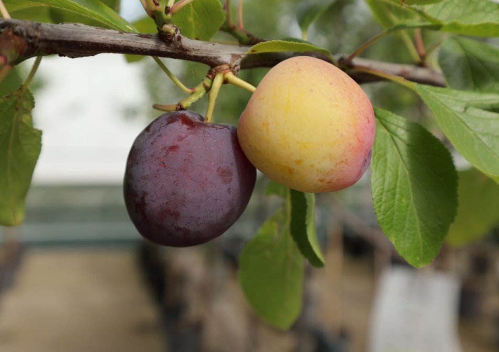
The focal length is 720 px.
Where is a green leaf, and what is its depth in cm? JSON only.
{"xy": [412, 187], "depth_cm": 23.3}
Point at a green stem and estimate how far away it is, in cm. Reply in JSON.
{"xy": [386, 76], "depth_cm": 23.8}
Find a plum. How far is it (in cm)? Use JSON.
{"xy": [309, 126], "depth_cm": 20.7}
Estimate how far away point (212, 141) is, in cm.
22.0
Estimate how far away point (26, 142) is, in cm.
24.4
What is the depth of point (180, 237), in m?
0.222
